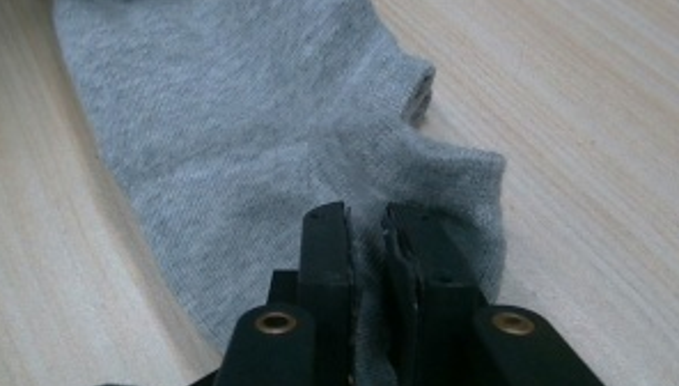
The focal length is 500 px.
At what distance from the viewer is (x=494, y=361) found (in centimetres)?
6.1

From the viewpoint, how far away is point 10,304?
0.394 feet

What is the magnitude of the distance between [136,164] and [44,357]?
51 millimetres

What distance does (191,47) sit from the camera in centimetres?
14.2

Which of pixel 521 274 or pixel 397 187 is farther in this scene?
pixel 521 274

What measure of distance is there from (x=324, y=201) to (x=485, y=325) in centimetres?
5.1

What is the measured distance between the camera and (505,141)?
138 millimetres

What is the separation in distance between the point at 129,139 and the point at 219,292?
0.047 metres

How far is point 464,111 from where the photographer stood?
0.143 meters

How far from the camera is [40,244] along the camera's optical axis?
12.8 centimetres

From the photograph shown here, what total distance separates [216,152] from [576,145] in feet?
0.312

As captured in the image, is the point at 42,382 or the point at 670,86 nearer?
the point at 42,382

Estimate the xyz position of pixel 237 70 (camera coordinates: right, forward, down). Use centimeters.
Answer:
(-2.8, 13.5, -3.3)

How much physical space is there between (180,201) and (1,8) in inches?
4.77

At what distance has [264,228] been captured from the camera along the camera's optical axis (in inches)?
4.23

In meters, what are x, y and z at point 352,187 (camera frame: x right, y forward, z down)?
(0.003, 0.108, -0.001)

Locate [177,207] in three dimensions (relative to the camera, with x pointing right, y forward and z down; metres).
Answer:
(-0.036, 0.108, 0.003)

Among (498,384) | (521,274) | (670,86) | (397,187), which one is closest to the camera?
(498,384)

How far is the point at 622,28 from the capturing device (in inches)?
6.13

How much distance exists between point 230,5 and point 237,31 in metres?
0.011

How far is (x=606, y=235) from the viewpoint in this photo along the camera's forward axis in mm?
124

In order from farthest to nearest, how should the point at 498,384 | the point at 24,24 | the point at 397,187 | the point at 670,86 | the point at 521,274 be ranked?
the point at 24,24 → the point at 670,86 → the point at 521,274 → the point at 397,187 → the point at 498,384
